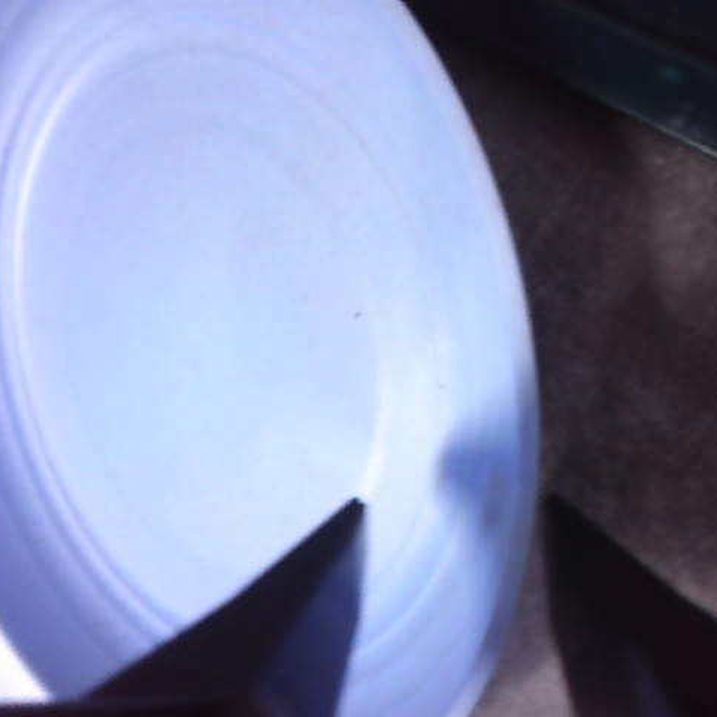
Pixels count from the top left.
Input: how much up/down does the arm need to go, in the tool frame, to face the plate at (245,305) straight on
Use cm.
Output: up: 2.7
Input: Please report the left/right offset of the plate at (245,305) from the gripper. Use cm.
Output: left: 4.8
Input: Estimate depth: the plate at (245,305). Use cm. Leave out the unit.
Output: 15.6
